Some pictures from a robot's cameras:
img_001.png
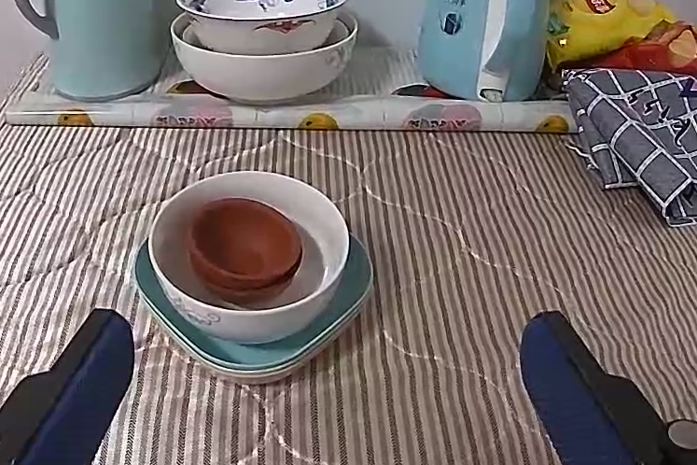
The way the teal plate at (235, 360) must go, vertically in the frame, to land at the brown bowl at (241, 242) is up.
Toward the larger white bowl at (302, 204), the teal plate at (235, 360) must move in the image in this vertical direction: up.
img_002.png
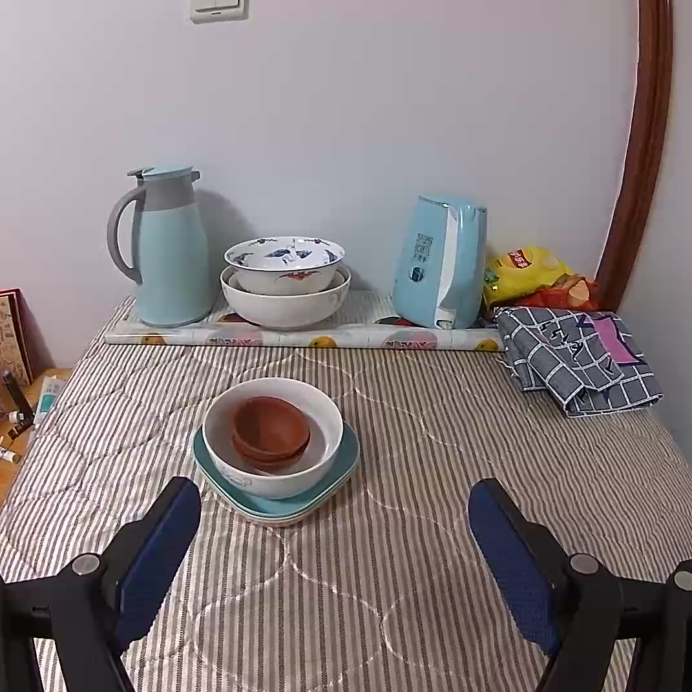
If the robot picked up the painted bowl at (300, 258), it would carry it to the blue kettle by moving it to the left in the frame.
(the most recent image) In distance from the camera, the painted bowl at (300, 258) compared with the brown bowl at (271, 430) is farther.
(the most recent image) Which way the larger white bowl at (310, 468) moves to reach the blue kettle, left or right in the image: left.
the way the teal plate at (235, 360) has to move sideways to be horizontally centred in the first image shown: right.
